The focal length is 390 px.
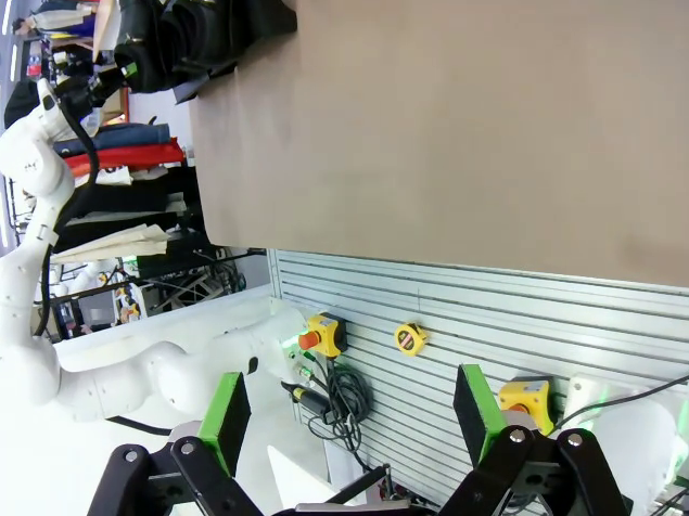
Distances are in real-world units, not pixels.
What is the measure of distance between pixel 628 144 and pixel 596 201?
65 mm

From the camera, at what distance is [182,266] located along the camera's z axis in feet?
9.25

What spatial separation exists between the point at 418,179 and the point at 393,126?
78mm

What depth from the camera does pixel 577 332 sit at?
48.2 centimetres

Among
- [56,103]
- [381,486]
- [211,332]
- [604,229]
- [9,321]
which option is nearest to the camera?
[604,229]

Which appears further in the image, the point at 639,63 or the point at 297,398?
the point at 297,398

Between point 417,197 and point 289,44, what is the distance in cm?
36.3

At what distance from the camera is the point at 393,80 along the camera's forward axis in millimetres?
471

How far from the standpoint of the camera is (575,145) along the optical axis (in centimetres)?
32.4

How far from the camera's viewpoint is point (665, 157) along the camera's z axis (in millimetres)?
258

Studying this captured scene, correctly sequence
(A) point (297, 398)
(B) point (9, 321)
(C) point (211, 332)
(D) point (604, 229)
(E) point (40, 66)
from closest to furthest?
(D) point (604, 229)
(B) point (9, 321)
(A) point (297, 398)
(C) point (211, 332)
(E) point (40, 66)

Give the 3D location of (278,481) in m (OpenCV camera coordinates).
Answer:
(-0.222, 0.747, 1.162)

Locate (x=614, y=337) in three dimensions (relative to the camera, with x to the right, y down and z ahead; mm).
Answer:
(364, 106, 437)

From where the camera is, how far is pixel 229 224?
2.987 feet

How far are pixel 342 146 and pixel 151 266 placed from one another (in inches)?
99.10

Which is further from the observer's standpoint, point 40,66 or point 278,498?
point 40,66

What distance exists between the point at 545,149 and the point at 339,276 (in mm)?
579

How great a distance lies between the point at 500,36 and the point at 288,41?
0.39 m

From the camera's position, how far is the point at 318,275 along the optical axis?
0.92 meters

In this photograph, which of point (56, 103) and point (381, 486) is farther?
point (381, 486)

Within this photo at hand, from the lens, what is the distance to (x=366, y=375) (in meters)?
0.86

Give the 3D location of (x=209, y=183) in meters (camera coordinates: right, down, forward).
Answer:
(-0.341, -0.190, 0.955)

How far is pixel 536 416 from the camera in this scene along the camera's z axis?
0.50 m
